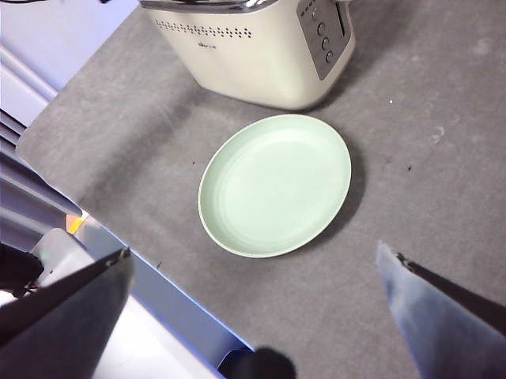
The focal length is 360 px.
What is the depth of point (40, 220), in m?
1.473
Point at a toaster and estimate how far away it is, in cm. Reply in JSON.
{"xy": [273, 53], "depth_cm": 40.3}
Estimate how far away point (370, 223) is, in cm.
38.6
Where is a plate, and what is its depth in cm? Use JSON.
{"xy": [274, 185], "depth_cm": 45.6}
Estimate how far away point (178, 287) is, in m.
0.444
